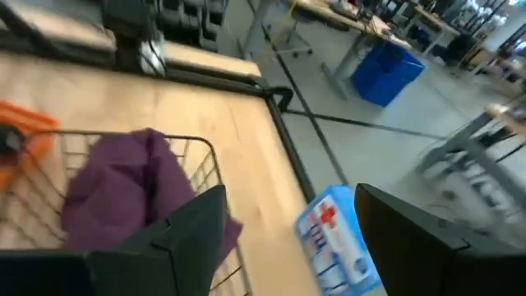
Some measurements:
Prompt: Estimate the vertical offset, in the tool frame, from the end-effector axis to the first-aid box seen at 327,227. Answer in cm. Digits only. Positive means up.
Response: -21.2

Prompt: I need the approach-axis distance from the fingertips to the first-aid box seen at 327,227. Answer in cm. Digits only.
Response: 26.2

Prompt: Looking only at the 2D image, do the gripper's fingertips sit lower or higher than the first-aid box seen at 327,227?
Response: higher

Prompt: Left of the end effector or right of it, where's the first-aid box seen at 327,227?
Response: right

